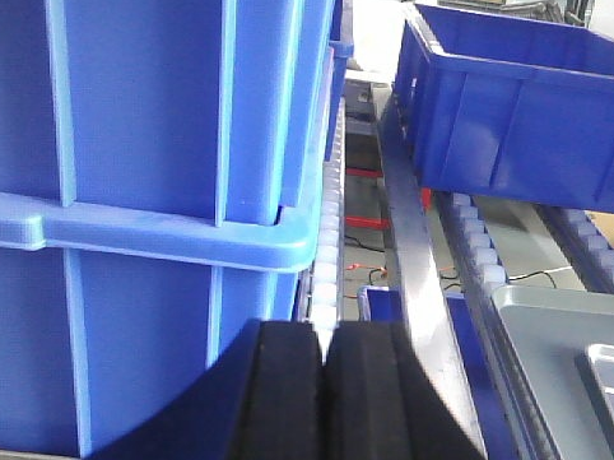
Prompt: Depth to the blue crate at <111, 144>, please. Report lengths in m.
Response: 0.269 m.

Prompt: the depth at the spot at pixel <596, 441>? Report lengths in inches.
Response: 16.1 in.

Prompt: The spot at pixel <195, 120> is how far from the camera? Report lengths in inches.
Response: 10.3 in.

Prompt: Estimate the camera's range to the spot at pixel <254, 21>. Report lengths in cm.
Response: 24.3 cm.

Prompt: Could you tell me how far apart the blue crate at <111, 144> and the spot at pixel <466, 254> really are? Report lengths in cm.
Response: 50.2 cm.

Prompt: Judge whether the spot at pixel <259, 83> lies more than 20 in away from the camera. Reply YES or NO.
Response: NO.

